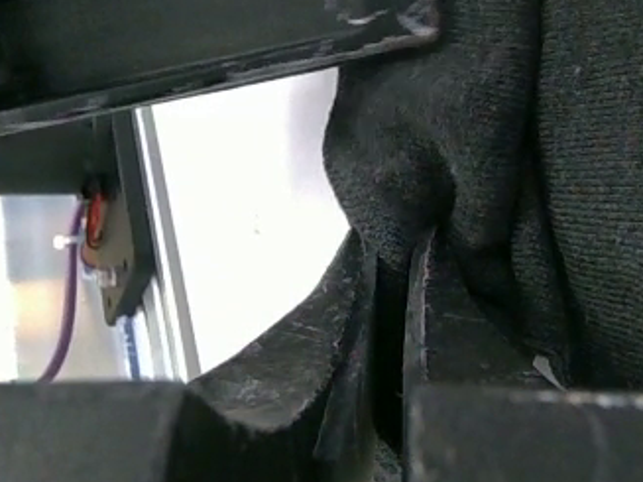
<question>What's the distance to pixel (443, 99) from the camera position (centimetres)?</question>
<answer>13 cm</answer>
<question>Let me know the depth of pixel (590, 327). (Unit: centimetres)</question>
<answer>12 cm</answer>
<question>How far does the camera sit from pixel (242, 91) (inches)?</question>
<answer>11 in</answer>
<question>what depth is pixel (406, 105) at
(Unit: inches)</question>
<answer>5 in</answer>
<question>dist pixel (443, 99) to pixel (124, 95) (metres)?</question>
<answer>0.05 m</answer>
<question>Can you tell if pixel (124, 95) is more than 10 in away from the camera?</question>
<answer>no</answer>
